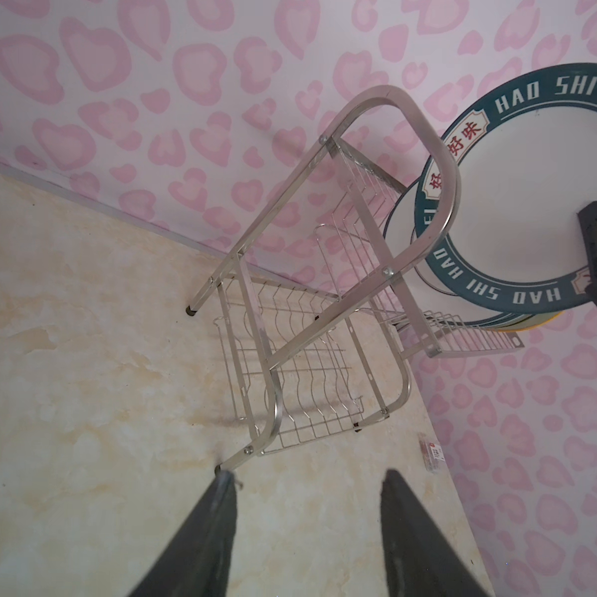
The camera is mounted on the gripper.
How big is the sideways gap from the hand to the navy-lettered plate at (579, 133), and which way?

8.8 inches to the right

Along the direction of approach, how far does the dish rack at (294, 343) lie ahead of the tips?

9.2 inches

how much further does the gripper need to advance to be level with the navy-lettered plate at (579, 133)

9.1 inches

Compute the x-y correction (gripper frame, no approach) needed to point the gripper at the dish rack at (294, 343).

0.4 inches to the left / 4.3 inches down

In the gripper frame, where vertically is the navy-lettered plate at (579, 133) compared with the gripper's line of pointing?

3.1 inches up

